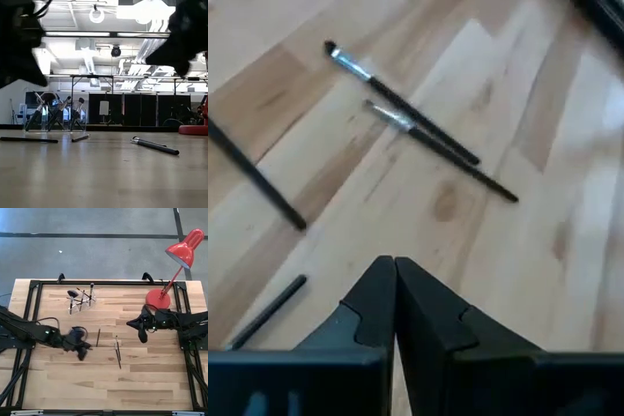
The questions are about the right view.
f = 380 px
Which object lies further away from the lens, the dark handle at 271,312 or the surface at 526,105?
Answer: It would be the surface at 526,105.
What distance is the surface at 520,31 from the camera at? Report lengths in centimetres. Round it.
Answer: About 41cm.
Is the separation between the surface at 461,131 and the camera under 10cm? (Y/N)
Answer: N
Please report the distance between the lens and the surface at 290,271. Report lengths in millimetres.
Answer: Close to 185mm.
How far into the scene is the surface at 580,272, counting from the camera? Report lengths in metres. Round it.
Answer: 0.32m, roughly.
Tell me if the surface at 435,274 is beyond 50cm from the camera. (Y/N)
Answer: N
